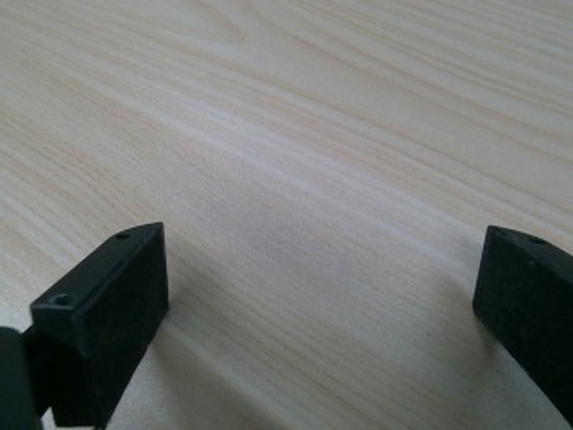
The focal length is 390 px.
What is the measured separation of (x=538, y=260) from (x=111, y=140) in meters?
0.125

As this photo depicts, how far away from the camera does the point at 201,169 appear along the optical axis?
0.126 meters

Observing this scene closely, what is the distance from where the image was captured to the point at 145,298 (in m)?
0.078

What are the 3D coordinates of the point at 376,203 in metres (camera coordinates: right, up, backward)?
(0.028, 0.004, -0.120)

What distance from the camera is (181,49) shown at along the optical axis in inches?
5.95

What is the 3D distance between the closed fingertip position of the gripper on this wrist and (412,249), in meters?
0.029

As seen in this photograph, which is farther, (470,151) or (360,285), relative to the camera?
(470,151)

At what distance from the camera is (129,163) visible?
0.127 m

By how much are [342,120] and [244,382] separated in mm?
88

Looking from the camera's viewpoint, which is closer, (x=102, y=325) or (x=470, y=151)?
(x=102, y=325)

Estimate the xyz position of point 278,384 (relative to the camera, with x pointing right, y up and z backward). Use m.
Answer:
(-0.002, -0.042, -0.097)

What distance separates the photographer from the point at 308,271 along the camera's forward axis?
110mm

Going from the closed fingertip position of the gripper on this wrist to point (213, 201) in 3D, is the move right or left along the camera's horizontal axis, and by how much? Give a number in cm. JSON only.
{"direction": "left", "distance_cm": 3.0}

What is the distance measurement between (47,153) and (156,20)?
0.237ft

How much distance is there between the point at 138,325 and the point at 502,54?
15.8 centimetres

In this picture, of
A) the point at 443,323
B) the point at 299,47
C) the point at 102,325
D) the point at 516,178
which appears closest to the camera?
the point at 102,325

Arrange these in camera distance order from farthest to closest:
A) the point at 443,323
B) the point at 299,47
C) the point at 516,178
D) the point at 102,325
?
the point at 299,47
the point at 516,178
the point at 443,323
the point at 102,325

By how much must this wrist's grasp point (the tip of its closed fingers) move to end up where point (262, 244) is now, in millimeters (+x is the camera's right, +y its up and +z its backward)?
(-15, -2, -1)

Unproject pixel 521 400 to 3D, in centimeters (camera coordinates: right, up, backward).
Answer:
(5.8, -4.5, -9.5)

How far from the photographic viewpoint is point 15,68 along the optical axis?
147mm

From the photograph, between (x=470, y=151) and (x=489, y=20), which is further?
(x=489, y=20)

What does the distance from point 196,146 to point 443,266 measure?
8.6 cm

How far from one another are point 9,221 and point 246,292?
7.7 centimetres

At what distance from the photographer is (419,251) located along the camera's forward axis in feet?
0.369

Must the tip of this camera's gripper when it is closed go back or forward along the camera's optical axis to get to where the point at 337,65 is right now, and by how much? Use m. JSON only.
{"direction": "forward", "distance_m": 0.034}

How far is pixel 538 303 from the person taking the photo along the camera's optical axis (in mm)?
70

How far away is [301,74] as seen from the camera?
14.5 cm
